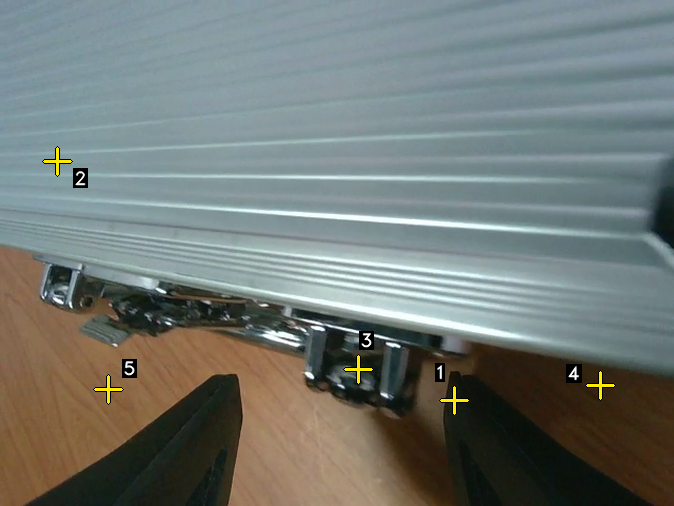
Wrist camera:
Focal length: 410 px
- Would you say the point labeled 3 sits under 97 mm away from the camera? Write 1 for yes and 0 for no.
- 1
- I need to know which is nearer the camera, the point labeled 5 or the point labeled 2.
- The point labeled 2.
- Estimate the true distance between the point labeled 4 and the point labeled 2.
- 125 mm.
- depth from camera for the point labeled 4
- 85 mm.
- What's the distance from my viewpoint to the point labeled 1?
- 88 mm.
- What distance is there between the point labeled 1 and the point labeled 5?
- 143 mm.
